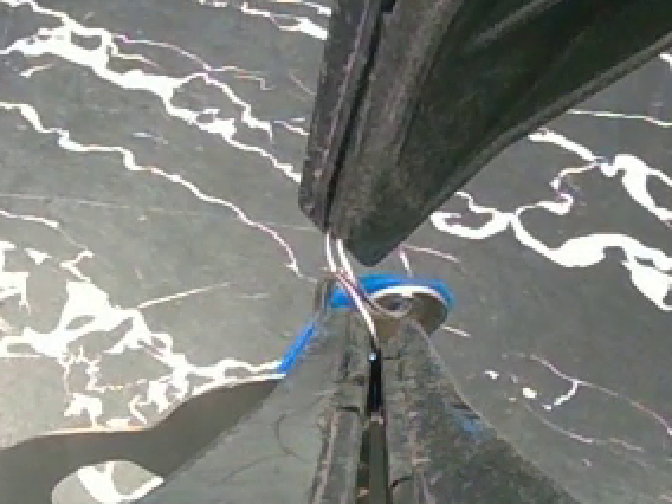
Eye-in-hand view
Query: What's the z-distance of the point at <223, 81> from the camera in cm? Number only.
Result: 39.1
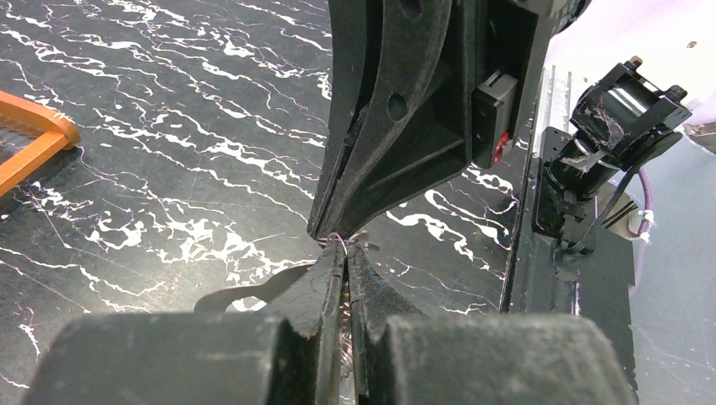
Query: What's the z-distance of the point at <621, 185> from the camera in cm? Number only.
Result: 38.3
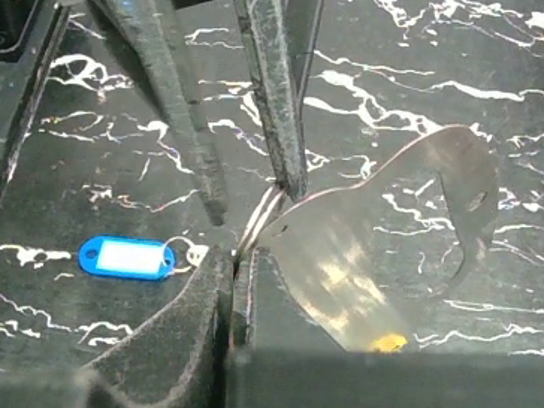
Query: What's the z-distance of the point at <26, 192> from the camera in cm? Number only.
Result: 35.6
